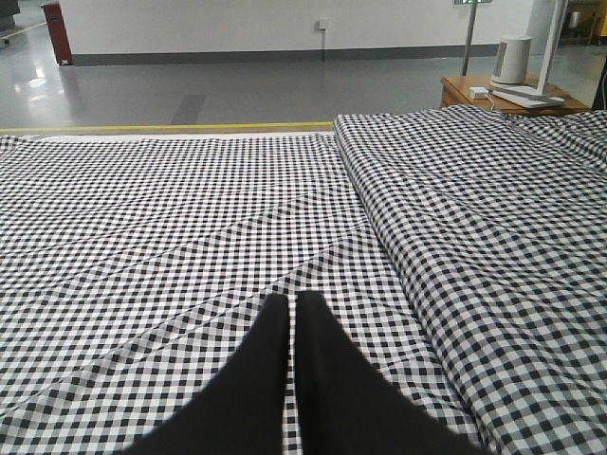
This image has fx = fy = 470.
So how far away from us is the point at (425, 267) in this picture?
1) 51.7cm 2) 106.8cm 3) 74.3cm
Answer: 3
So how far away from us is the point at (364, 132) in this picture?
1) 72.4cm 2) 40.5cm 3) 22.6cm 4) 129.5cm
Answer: 4
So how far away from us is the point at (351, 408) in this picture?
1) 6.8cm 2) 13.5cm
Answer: 1
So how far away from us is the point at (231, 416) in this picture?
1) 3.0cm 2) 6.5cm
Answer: 2
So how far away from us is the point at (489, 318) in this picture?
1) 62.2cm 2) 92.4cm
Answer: 1
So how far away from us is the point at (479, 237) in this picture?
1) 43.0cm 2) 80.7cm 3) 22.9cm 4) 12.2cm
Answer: 2
